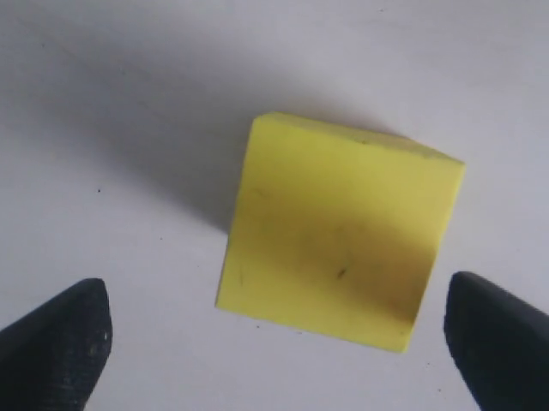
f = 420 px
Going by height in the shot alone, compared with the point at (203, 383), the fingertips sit higher.
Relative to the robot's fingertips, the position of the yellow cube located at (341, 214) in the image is higher.
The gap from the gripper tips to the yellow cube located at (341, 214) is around 0.03 m.
